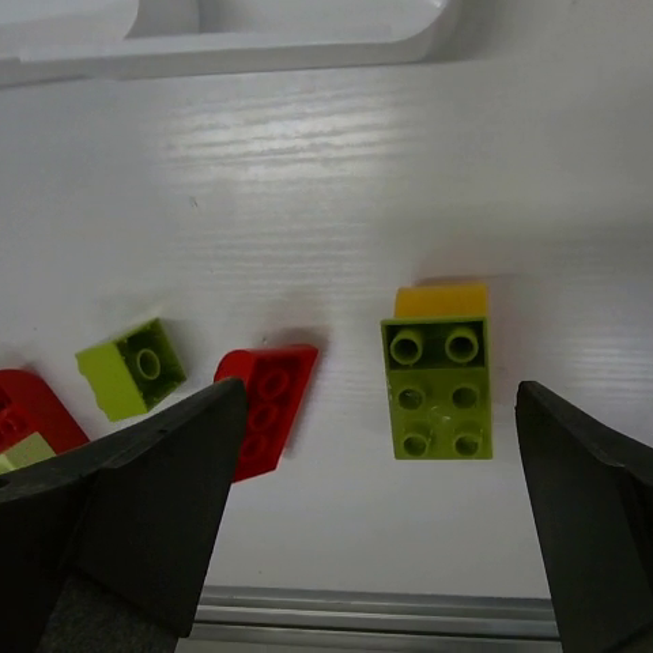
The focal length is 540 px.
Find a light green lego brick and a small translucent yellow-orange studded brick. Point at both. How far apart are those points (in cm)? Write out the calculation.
Light green lego brick: at (132, 370), depth ≈ 21.4 cm
Small translucent yellow-orange studded brick: at (464, 299), depth ≈ 17.7 cm
Difference across the image ≈ 13.2 cm
Depth difference = 21.4 - 17.7 = 3.7 cm
Total distance = √(difference across the image² + depth difference²) = √(13.2² + 3.7²) = 13.7 cm
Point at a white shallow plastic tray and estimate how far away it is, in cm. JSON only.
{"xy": [8, 41], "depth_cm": 19.9}
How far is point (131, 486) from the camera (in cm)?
8.7
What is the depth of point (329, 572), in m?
0.27
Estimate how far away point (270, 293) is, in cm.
22.1
